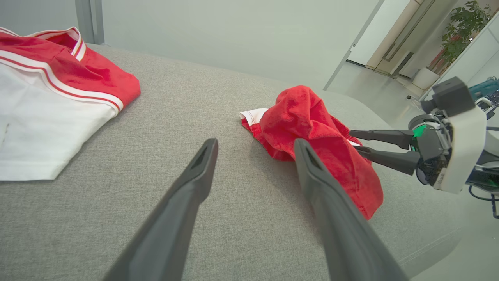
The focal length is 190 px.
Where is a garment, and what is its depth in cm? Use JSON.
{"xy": [297, 118], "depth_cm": 21.7}
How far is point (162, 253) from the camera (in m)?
0.055
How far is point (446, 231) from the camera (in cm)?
33.7
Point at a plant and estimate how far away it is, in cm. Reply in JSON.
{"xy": [456, 35], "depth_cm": 285.7}
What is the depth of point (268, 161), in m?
0.265
